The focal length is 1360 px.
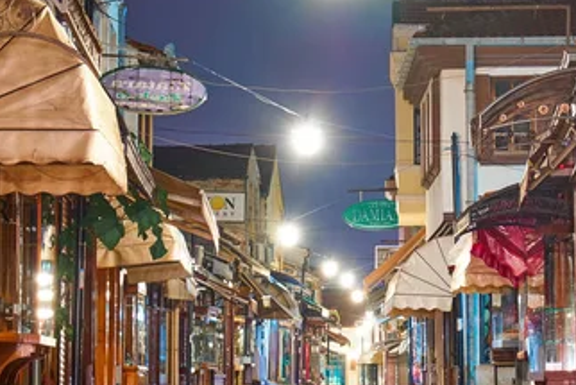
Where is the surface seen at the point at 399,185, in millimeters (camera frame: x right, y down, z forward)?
(3078, -196, 37374)

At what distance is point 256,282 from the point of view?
148 feet

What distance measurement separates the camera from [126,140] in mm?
14111

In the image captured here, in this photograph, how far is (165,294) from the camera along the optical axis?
32.3 metres

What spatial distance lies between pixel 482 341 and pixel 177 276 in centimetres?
1066

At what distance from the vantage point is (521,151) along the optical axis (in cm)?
3030

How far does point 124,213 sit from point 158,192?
21.0 inches

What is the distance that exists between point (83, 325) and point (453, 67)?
13.7 m

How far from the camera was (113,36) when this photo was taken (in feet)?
98.9

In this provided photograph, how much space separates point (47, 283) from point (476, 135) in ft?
22.5

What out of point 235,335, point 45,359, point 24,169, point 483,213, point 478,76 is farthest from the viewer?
point 235,335

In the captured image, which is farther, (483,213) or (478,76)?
(478,76)

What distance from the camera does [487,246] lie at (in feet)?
76.3

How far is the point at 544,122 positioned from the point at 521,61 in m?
2.26

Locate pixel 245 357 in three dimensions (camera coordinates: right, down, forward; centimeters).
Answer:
(-160, 627, 5216)

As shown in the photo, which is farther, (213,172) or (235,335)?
(213,172)

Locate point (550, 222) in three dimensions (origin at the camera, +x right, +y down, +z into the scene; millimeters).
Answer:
(3883, 452, 20034)

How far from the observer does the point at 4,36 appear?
12.0 meters

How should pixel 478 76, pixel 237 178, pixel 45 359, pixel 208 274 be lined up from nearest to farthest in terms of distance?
pixel 45 359
pixel 478 76
pixel 208 274
pixel 237 178

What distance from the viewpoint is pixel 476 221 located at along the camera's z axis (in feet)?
70.4

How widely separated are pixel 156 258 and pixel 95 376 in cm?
555

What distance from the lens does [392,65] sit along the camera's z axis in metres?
39.4
